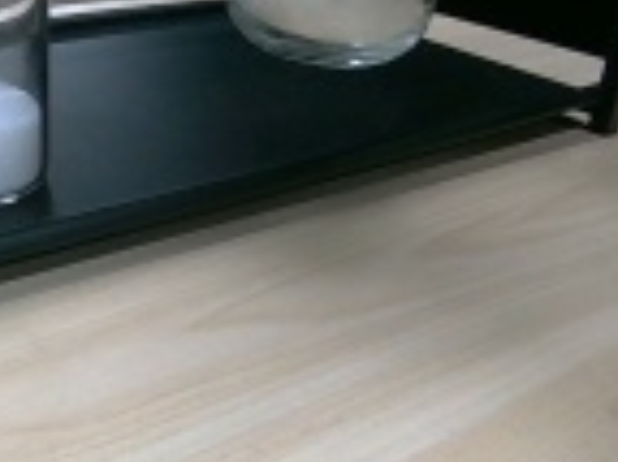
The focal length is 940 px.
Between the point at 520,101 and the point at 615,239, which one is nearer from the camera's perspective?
the point at 615,239

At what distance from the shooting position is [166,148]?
33.2cm

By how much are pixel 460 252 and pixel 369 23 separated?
83mm

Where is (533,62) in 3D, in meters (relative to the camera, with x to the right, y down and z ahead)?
(0.116, -0.089, 0.518)

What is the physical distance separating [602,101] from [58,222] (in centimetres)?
25.3

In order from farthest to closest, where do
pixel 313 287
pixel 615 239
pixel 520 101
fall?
pixel 520 101
pixel 615 239
pixel 313 287

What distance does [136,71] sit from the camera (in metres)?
0.411

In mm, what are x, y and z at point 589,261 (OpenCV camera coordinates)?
(87, 10, 307)

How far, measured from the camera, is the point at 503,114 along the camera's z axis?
0.389 metres

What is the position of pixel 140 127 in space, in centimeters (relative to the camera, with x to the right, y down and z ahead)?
(-6.4, -3.9, 35.1)

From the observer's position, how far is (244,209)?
31.7 cm

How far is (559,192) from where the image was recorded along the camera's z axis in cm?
35.7

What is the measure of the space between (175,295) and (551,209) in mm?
149

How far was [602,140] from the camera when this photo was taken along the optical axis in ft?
1.363

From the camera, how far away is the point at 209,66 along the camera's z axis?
1.396 ft

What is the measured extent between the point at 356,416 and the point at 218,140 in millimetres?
155

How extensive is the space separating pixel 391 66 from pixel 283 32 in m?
0.194

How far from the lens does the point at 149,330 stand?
9.55 inches

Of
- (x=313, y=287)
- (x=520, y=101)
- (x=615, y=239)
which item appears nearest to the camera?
(x=313, y=287)

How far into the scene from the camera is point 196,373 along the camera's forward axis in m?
0.227

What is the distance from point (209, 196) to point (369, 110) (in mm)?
118
